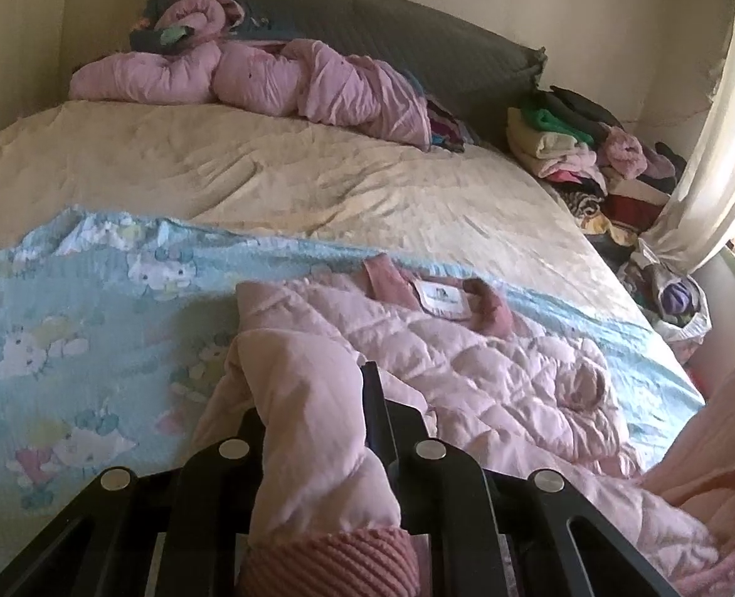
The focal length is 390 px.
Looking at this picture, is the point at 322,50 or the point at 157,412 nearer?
the point at 157,412

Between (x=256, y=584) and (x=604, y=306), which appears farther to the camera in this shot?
(x=604, y=306)

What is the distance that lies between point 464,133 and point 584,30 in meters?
1.235

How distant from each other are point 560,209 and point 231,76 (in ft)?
4.203

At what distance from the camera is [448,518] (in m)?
0.062

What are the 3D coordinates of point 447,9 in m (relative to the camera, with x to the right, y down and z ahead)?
(0.484, -1.564, 1.652)

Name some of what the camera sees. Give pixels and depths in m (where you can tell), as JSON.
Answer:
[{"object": "blue cartoon-print blanket", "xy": [17, 360], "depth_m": 0.281}, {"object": "crumpled pink garment", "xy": [256, 78], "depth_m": 1.118}, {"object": "pink quilted jacket", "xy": [463, 360], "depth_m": 0.393}, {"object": "curtain", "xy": [732, 110]}, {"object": "grey headboard", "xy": [394, 28], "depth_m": 1.582}]

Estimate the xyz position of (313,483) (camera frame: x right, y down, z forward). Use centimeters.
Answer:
(-1.0, 3.7, 7.1)

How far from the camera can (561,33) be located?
1709 mm

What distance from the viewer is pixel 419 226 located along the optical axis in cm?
79.6

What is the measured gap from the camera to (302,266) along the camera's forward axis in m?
0.535

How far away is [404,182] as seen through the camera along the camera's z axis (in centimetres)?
98.6

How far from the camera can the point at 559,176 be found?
1533 millimetres

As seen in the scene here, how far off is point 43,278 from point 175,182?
0.373m

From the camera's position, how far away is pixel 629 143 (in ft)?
4.572

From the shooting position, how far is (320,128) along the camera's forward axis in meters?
1.196

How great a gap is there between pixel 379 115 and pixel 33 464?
1.308 meters

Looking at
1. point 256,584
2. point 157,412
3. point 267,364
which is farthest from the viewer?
point 157,412
